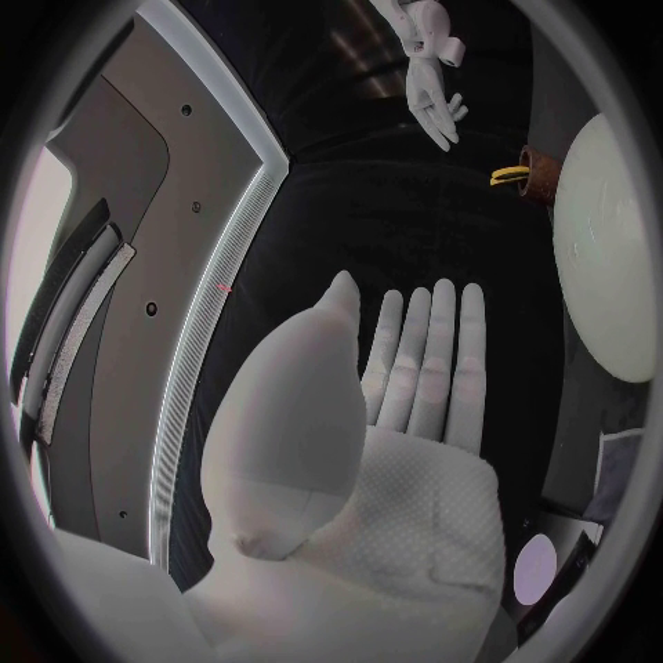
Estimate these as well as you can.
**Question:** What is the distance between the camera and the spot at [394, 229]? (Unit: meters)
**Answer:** 0.742 m.

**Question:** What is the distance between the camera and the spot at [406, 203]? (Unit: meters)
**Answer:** 0.751 m.

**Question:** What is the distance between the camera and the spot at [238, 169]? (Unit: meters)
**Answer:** 1.057 m.

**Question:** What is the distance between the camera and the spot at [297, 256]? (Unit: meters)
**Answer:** 0.986 m.

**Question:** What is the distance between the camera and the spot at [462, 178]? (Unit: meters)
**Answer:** 0.641 m.

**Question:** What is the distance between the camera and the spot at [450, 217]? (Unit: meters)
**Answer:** 0.630 m.

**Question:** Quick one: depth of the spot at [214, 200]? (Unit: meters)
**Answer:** 1.015 m.

